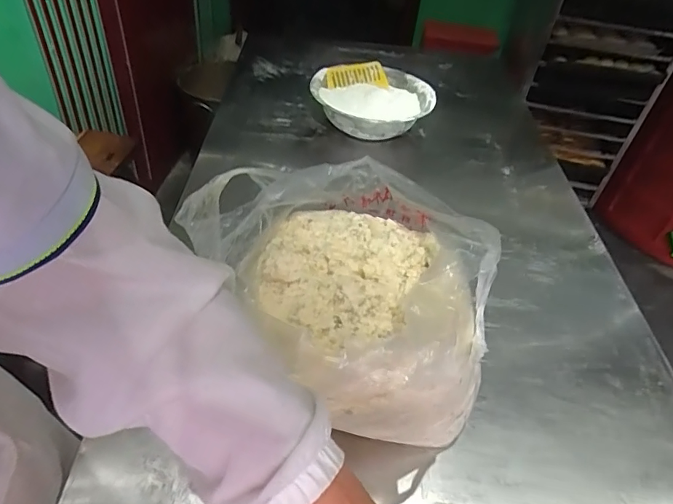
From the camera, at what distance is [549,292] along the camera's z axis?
0.821m

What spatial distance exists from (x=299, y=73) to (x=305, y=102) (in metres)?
0.186

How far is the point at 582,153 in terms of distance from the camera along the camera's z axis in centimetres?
213.4

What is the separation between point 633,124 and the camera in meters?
2.010

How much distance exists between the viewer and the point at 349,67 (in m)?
1.248

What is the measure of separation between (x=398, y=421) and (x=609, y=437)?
0.324 meters

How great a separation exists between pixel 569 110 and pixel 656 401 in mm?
1659

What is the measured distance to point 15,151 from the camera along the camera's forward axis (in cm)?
21.3

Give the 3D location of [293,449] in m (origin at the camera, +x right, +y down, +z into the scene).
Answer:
(-0.025, 0.115, 0.282)

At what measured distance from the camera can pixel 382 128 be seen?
1.108m

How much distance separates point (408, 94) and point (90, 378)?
1.128 metres

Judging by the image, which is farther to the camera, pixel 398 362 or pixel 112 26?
pixel 112 26

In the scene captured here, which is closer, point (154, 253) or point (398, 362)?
point (154, 253)

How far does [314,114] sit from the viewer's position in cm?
121.3

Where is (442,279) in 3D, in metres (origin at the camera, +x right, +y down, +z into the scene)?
(0.106, 0.028, 0.486)

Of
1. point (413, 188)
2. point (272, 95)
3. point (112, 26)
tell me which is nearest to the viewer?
point (413, 188)

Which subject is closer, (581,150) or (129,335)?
(129,335)

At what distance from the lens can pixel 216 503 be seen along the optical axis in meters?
0.282

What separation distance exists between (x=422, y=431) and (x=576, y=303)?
0.403 meters

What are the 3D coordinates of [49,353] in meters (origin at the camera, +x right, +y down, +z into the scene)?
(-0.160, 0.057, 0.269)

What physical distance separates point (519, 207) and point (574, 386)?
523 millimetres

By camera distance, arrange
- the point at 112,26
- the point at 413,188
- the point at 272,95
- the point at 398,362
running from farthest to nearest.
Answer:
the point at 112,26 > the point at 272,95 > the point at 413,188 > the point at 398,362

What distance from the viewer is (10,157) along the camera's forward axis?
0.690 feet
